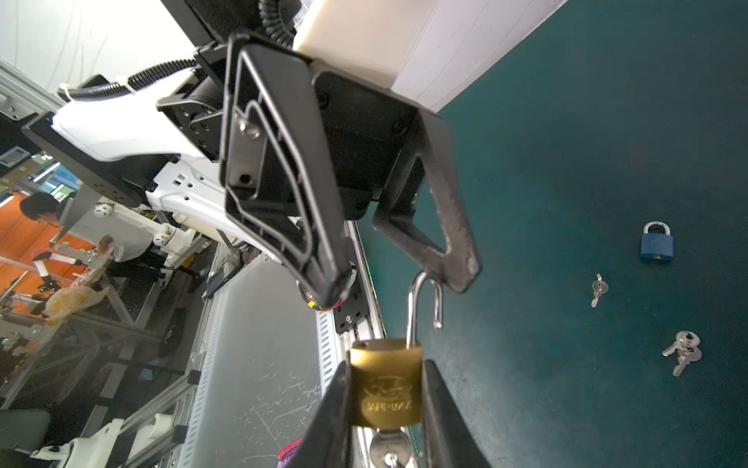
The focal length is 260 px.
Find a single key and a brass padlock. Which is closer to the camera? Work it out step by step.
Single key: at (597, 289), depth ≈ 29.7 cm
Brass padlock: at (387, 385), depth ≈ 8.1 cm
Comparison: 8.1 < 29.7
Closer: brass padlock
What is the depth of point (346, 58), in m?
0.12
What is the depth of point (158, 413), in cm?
64.4
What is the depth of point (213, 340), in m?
0.70
